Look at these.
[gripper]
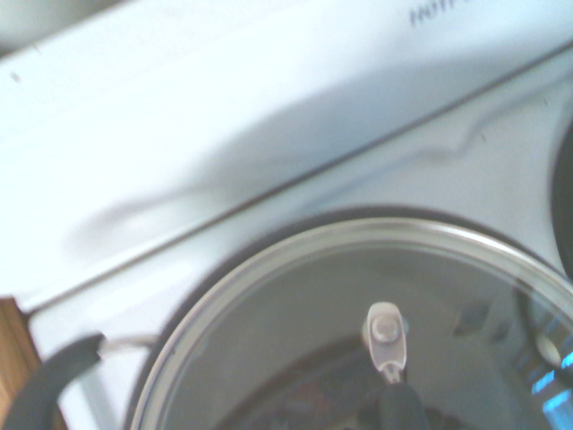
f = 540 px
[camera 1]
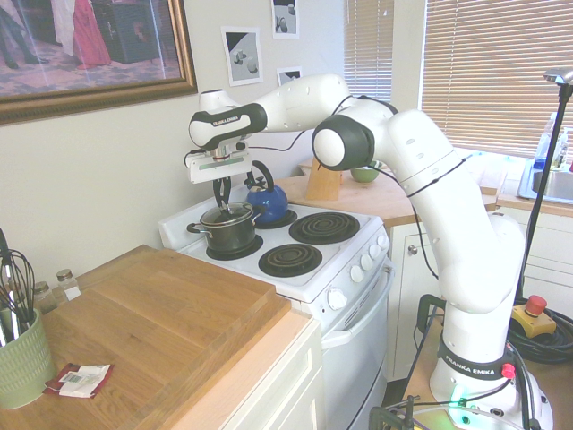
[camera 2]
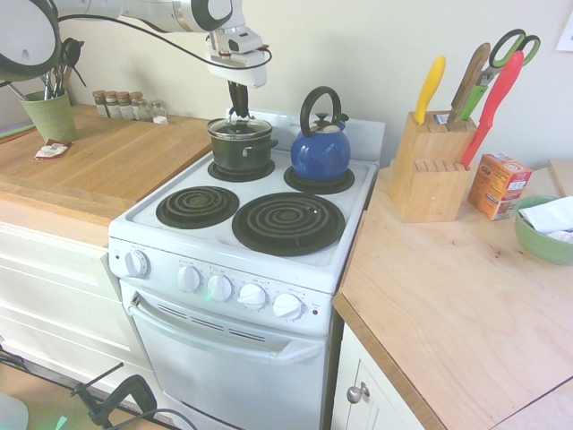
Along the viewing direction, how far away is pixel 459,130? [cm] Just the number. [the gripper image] 32.2
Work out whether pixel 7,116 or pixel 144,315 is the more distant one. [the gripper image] pixel 144,315
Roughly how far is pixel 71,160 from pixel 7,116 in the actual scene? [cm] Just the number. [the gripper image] 2.6
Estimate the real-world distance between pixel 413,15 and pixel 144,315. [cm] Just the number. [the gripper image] 20.2
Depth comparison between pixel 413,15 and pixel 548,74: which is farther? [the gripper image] pixel 548,74
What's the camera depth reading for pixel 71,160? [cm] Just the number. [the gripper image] 20.8
